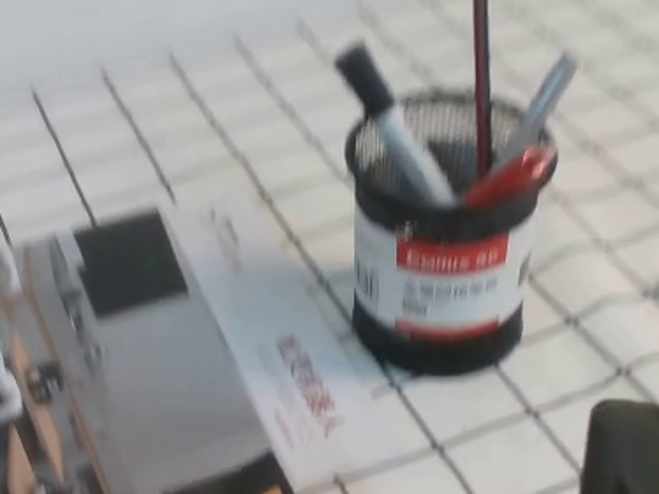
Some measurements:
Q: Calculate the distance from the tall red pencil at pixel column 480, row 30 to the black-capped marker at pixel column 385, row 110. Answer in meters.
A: Approx. 0.049 m.
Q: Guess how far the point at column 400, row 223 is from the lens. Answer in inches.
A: Approx. 18.3 in.
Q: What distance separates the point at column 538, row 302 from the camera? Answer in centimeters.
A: Approx. 55.5 cm.
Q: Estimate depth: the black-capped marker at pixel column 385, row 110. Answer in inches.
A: Approx. 17.7 in.
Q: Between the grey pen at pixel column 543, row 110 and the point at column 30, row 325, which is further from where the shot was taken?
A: The point at column 30, row 325.
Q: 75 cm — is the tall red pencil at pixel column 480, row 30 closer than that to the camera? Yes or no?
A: Yes.
